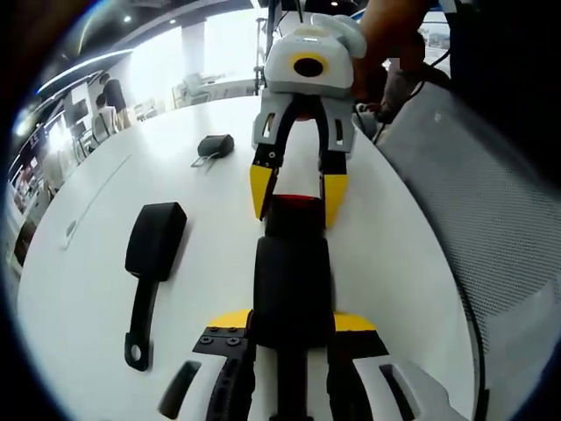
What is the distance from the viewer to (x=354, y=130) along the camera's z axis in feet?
0.510

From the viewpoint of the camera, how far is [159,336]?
0.100m

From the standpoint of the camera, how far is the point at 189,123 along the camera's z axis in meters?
0.407

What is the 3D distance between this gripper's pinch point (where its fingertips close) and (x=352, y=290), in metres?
0.052

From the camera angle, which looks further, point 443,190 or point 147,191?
point 147,191

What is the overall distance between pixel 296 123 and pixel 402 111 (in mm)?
227

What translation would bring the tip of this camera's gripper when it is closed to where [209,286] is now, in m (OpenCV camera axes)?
(-0.069, -0.009, 0.019)

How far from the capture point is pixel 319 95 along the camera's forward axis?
5.79 inches

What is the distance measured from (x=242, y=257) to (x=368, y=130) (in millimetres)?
395

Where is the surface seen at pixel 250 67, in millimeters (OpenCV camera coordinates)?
(-825, -3255, 2748)

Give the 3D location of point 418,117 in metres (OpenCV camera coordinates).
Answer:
(0.211, -0.175, 0.214)

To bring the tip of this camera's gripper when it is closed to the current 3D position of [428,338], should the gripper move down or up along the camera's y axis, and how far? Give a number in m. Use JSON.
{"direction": "down", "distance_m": 0.038}

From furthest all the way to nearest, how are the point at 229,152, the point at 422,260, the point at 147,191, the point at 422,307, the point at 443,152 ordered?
the point at 229,152, the point at 147,191, the point at 443,152, the point at 422,260, the point at 422,307

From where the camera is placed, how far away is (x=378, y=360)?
0.176 feet

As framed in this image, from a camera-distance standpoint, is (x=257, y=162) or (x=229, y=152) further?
(x=229, y=152)

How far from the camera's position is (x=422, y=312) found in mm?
119

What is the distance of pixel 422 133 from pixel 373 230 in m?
0.196

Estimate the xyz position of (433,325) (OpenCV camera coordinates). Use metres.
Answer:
(0.126, 0.089, 0.109)

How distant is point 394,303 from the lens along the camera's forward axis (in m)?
0.128

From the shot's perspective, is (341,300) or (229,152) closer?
(341,300)

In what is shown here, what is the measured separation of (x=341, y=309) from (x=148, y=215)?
0.626ft

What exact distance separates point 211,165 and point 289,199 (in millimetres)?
160

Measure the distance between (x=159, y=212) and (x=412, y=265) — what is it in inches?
9.77

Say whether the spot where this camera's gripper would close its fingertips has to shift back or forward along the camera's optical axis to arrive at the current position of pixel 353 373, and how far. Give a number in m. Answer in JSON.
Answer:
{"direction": "back", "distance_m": 0.066}

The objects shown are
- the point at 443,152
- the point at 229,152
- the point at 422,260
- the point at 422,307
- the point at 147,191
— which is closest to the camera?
the point at 422,307

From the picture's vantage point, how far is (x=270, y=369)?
9.6cm

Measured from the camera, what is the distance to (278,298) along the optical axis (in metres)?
0.101
